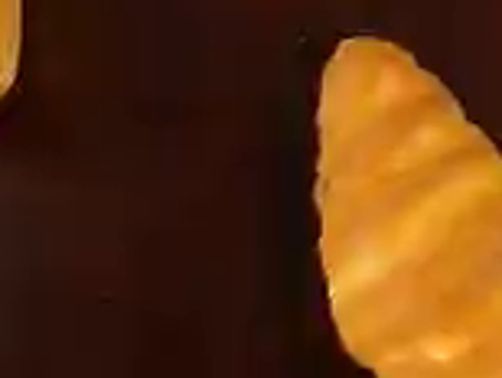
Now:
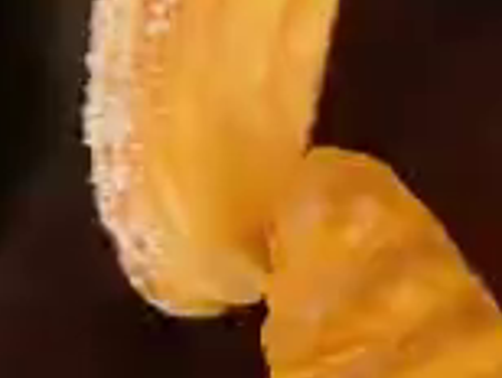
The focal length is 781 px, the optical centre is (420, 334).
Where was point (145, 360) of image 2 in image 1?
out of view
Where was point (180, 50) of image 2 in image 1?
out of view
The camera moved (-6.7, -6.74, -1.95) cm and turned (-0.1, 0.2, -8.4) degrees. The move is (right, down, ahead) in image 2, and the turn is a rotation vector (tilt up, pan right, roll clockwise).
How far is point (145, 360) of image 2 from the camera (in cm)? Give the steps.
In image 1: out of view, so can't triangulate
Estimated depth ~ 26.9 cm
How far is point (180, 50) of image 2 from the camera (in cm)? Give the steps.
In image 1: out of view, so can't triangulate
Estimated depth ~ 19.5 cm
